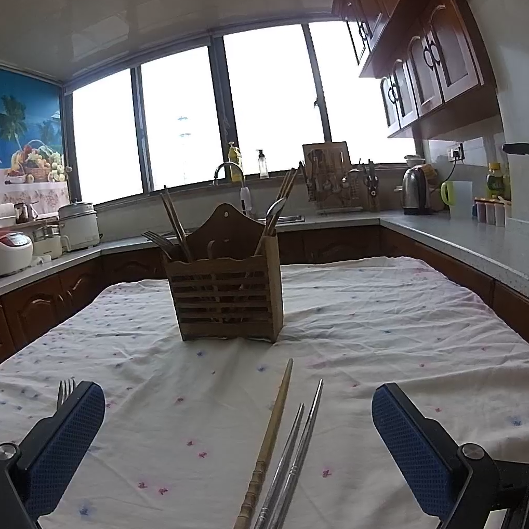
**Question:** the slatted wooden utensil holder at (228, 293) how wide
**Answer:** It's about 6.0 inches across.

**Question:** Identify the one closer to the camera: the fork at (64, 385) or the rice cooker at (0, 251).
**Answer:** the fork

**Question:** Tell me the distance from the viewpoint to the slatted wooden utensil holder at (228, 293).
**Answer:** 16.3 inches.

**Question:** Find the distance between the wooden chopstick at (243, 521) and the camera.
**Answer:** Depth: 6.3 inches.

